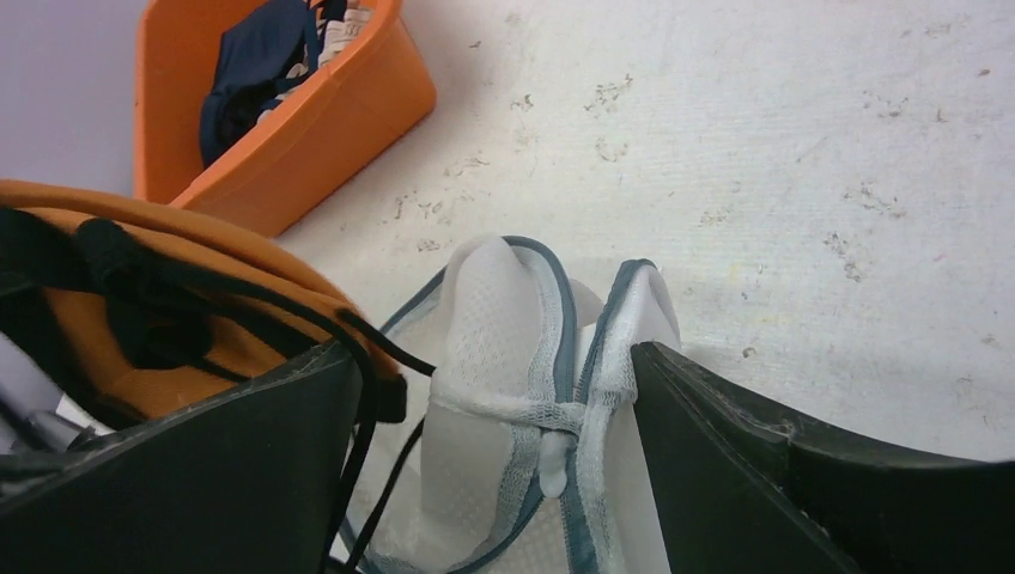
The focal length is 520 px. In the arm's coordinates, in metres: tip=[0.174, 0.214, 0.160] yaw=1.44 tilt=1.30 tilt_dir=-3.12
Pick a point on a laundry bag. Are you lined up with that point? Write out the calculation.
Laundry bag: pixel (530, 400)
Going straight down, the gripper lands at: (509, 357)
Error right in the picture ≈ 0.006 m
Error up in the picture ≈ -0.013 m
Picture right, in the arm's axes = (cos(yaw), sin(yaw)) = (cos(1.44), sin(1.44)) = (0.130, 0.991)
Picture up, in the arm's axes = (-sin(yaw), cos(yaw)) = (-0.991, 0.130)
Move = error right × picture right + error up × picture up = 0.006 × (0.130, 0.991) + (-0.013) × (-0.991, 0.130) = (0.014, 0.004) m
New position = tip + move = (0.174, 0.214) + (0.014, 0.004) = (0.188, 0.218) m
Distance to move = √(0.014² + 0.004²) = 0.015 m
Lined up (within 0.02 m)? 0.015 < 0.02, so yes
